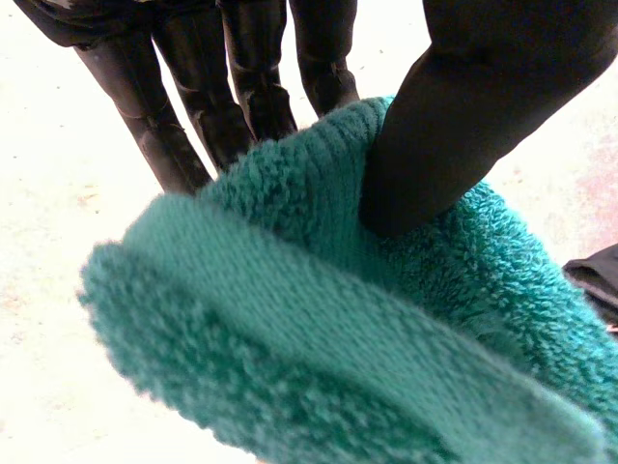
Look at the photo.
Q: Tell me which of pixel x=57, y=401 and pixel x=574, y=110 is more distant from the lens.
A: pixel x=574, y=110
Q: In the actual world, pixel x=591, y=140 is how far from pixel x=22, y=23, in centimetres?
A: 133.2 centimeters
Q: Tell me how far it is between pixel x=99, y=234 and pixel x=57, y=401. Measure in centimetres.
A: 28.1 centimeters
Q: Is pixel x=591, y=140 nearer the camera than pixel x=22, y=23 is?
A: nope
